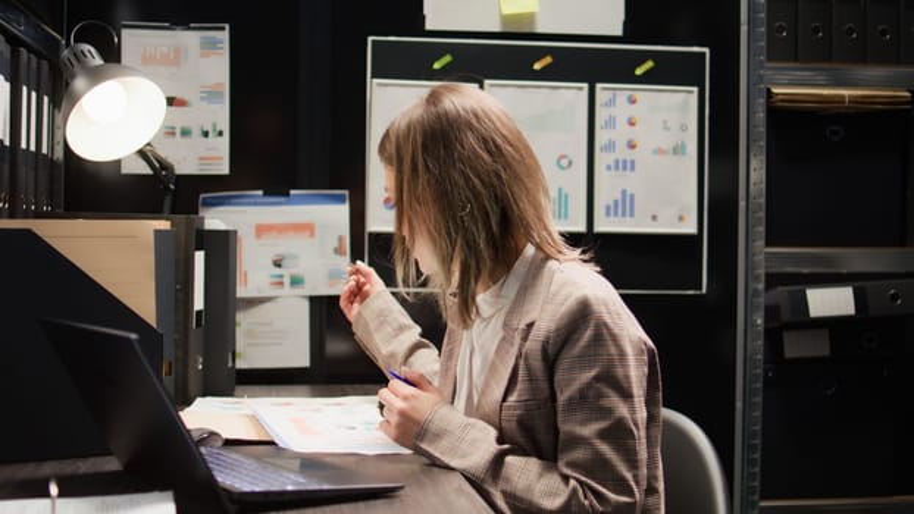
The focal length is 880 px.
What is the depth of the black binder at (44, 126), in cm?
177.5
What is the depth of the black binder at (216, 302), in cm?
173.8
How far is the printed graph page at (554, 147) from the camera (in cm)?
220.9
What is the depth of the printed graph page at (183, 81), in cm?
209.4
